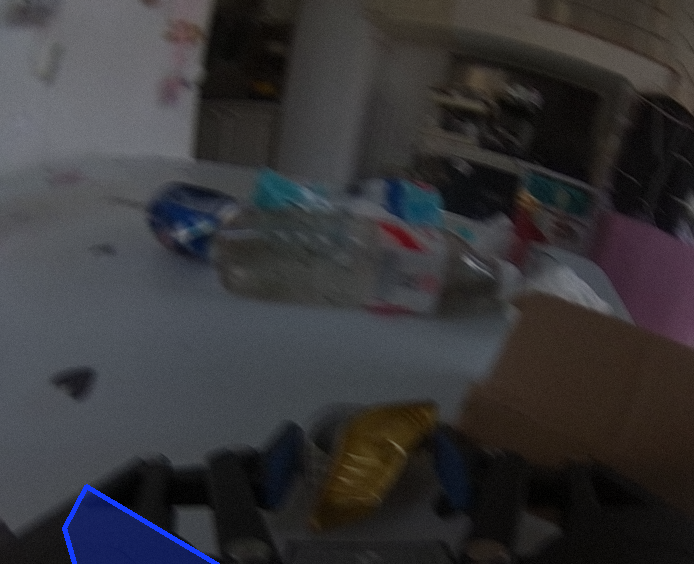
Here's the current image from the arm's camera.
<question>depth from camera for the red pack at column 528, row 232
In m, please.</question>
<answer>0.323 m</answer>
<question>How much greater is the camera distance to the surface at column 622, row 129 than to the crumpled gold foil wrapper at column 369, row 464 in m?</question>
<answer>1.451 m</answer>
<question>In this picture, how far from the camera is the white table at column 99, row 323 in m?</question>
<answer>0.234 m</answer>
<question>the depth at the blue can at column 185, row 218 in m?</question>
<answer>0.318 m</answer>
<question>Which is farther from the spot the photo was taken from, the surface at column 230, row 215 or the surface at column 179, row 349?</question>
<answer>the surface at column 230, row 215</answer>
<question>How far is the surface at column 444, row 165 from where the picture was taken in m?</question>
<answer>2.145 m</answer>
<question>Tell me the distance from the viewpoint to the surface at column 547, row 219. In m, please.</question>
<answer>0.323 m</answer>
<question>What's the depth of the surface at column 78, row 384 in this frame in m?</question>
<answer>0.178 m</answer>
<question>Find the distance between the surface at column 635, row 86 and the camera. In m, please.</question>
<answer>1.456 m</answer>
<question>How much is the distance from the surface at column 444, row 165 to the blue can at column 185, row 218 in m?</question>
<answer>2.037 m</answer>
